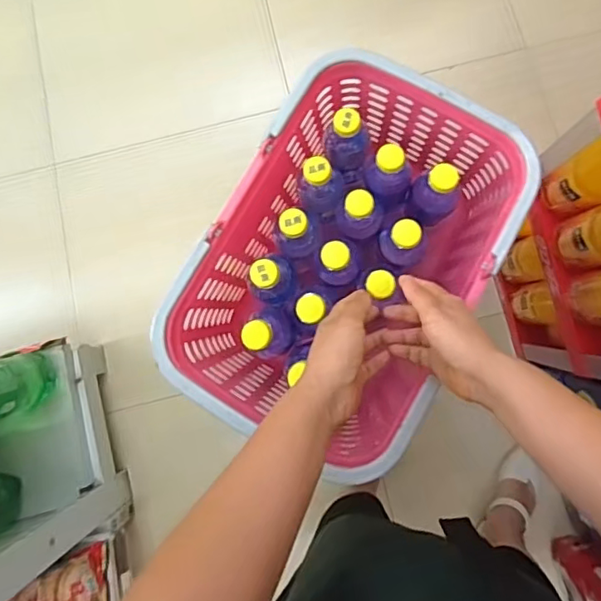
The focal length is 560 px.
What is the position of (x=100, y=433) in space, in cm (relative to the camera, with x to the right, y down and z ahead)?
(-40.5, 25.5, 124.8)

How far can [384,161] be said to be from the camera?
58.8cm

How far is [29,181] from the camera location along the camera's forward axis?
57.95 inches

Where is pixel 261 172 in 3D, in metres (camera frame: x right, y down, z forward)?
(-0.044, -0.146, 0.611)

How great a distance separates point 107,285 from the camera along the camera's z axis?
1.396 m

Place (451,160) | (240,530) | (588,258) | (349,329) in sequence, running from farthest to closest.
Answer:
1. (588,258)
2. (451,160)
3. (349,329)
4. (240,530)

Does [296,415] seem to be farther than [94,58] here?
No

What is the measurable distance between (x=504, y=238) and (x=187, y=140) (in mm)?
1040

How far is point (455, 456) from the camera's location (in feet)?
4.099

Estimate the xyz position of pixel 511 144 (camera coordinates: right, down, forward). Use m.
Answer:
(0.232, -0.171, 0.576)

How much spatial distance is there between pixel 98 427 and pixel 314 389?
91.4 centimetres

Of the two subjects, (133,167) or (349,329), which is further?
(133,167)

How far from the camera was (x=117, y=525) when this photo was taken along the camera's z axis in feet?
4.051

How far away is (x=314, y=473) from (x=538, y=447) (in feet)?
0.525

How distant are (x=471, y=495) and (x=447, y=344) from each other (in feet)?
2.872

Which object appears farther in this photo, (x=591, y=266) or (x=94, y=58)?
(x=94, y=58)

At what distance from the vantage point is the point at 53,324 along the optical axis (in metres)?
1.480

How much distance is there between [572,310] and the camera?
878mm

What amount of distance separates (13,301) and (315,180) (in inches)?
46.14

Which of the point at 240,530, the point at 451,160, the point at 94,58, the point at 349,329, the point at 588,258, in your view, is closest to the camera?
the point at 240,530

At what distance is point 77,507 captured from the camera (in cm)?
115.8

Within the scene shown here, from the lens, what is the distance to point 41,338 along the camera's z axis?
147.7 cm

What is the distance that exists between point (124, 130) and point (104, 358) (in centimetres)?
55.7
